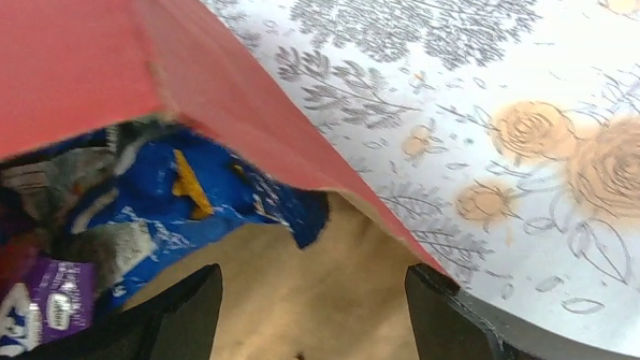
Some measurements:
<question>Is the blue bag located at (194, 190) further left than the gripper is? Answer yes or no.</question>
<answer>Yes</answer>
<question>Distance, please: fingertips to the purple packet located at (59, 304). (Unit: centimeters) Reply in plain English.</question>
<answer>Close to 18.1 centimetres.</answer>
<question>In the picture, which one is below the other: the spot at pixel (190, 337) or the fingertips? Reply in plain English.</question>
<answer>In the picture, the spot at pixel (190, 337) is below the fingertips.</answer>
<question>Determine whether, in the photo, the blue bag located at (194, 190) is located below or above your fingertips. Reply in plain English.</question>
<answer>The blue bag located at (194, 190) appears above the fingertips in the photo.</answer>
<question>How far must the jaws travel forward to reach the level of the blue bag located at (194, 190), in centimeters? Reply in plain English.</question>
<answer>Roughly 6.8 centimetres ahead of the tips.</answer>
